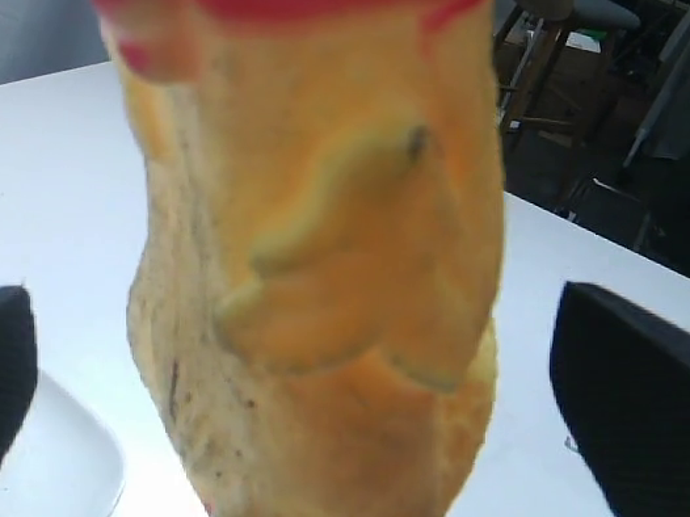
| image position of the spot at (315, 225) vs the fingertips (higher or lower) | Higher. |
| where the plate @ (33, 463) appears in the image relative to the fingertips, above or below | Below. |
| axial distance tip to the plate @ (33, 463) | 6.1 inches. |
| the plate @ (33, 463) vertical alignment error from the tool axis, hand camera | 6.8 inches down. |
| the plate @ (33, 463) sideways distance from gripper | 5.1 inches to the left. |
